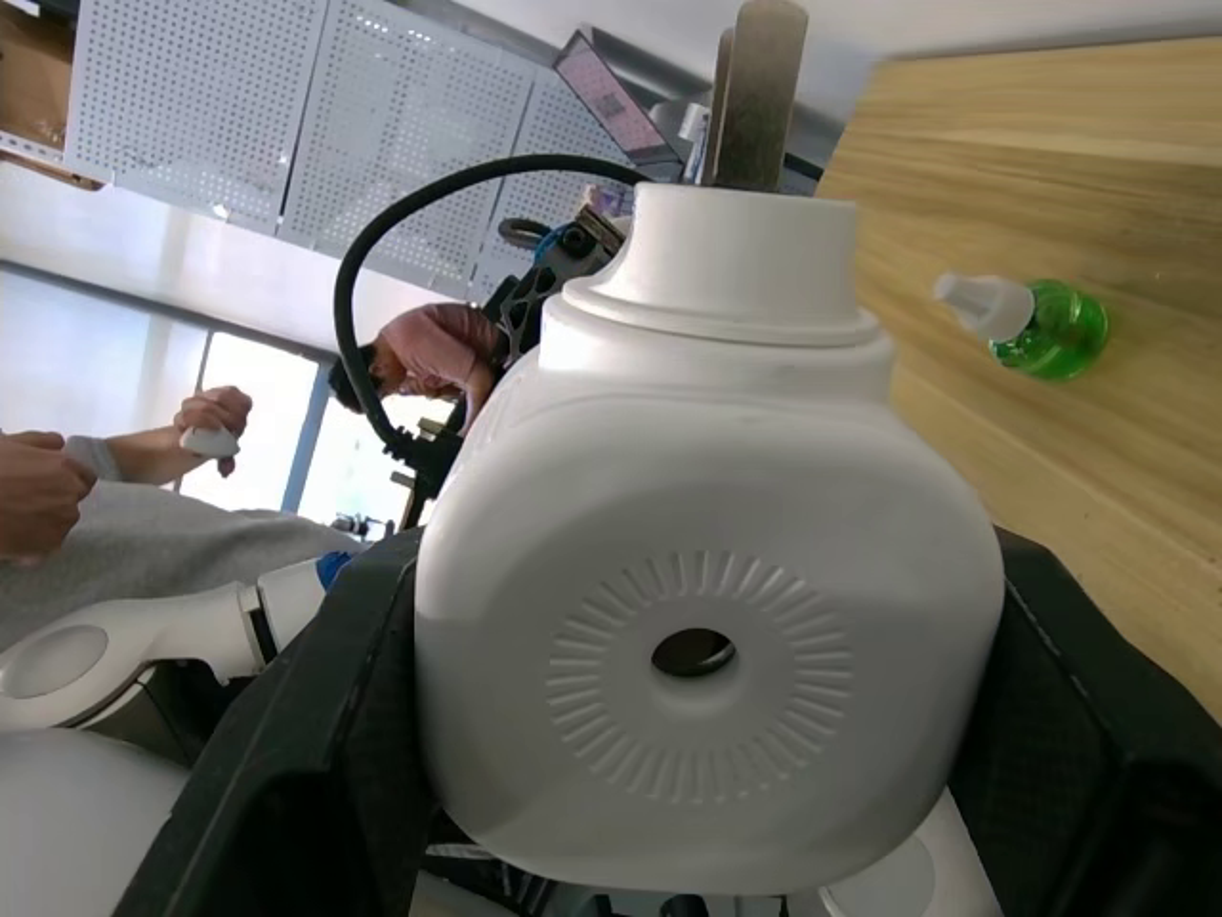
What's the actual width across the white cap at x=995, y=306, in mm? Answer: 24
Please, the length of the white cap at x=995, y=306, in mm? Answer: 40
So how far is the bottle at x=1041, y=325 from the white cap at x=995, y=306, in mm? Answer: 26
